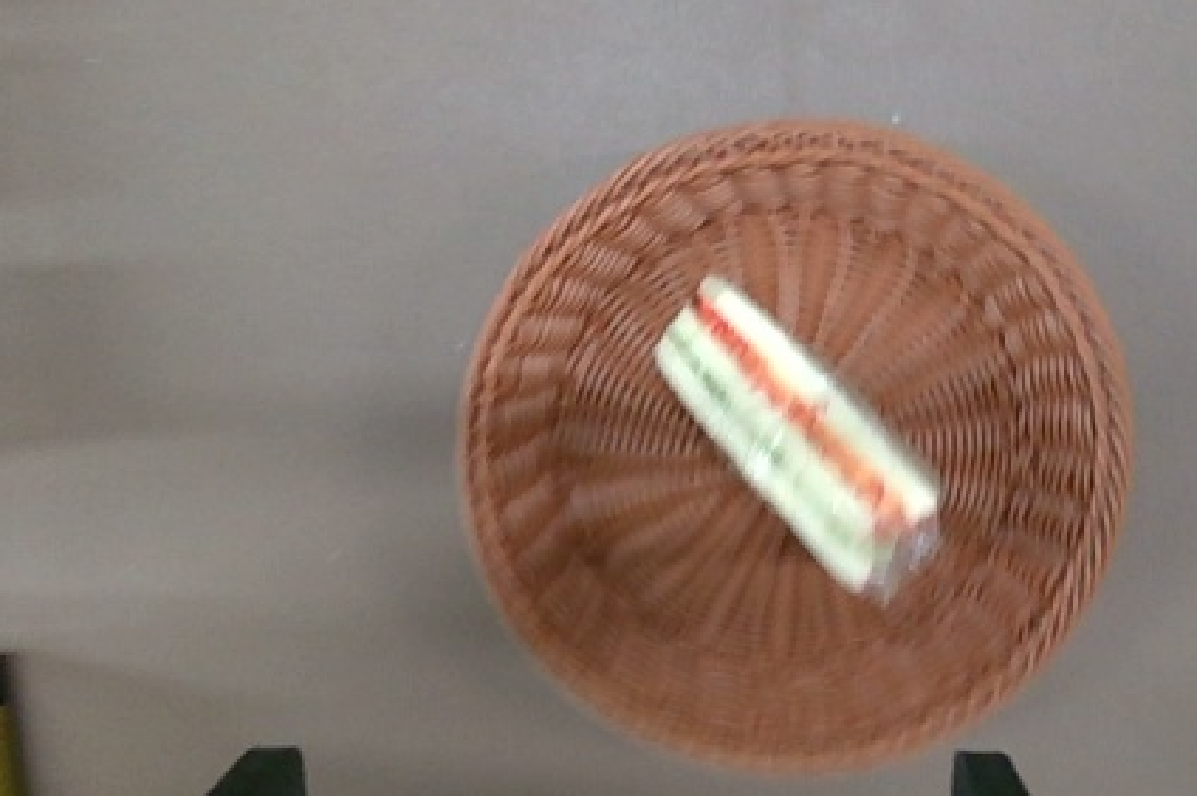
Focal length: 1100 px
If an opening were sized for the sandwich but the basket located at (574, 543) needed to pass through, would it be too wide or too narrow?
Too narrow.
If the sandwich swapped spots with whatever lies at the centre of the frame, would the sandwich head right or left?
Left.
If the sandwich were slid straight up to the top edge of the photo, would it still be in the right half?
Yes.
